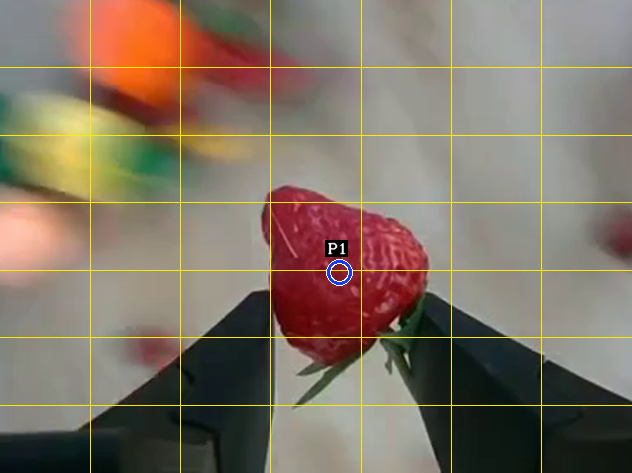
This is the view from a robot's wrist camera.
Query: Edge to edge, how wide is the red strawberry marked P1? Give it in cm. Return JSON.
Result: {"result_cm": 3}
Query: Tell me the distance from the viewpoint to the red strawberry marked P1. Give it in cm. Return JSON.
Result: {"result_cm": 10}
